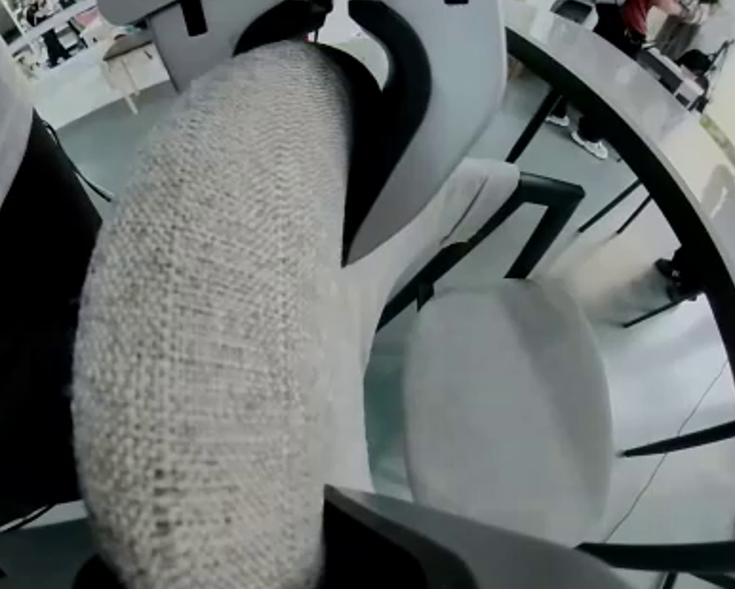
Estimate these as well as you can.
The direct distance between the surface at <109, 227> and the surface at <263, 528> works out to 9.1 cm.
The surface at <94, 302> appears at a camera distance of 5.2 cm.
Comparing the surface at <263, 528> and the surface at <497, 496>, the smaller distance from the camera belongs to the surface at <263, 528>.
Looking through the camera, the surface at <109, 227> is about 5.7 cm away.
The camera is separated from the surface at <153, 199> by 6.2 cm.
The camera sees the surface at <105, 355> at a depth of 5.0 cm.
